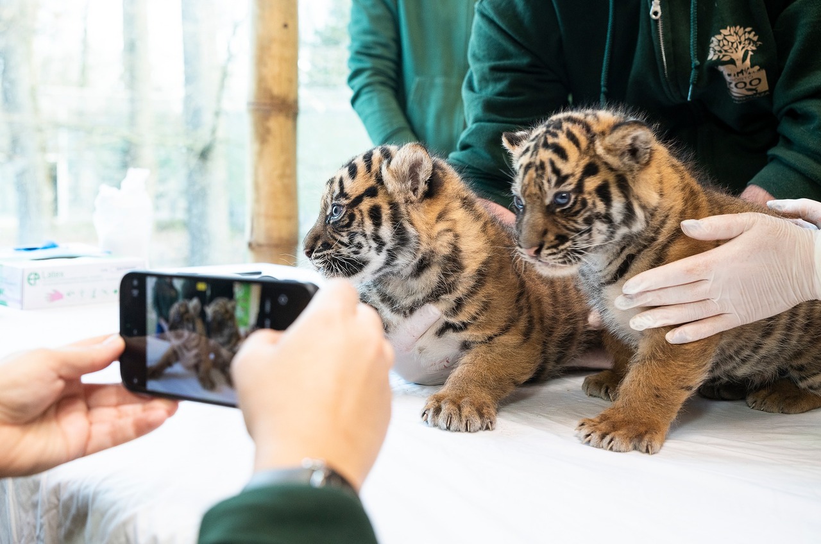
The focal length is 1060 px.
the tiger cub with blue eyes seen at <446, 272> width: 16.0cm
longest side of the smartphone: 14.7cm
